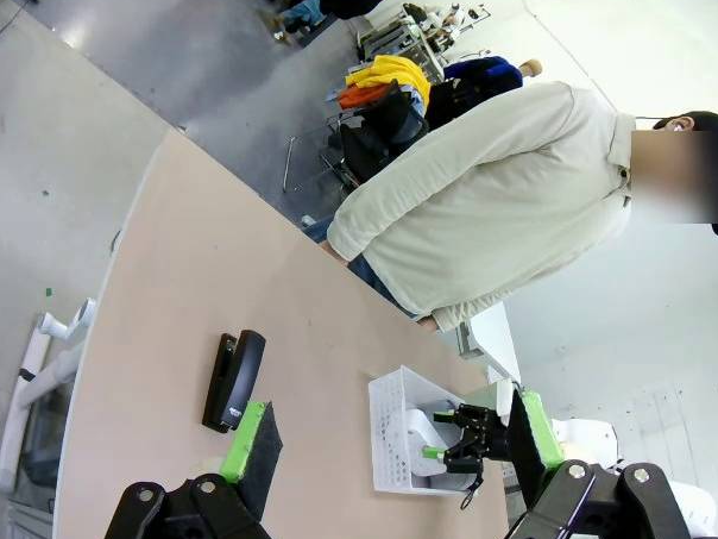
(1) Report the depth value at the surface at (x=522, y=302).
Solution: ~12 ft.
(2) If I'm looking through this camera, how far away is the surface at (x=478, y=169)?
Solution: ~3 ft.
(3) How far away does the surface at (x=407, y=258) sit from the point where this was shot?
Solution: ~3 ft.
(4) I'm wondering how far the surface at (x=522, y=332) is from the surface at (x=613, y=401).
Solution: ~4 ft.
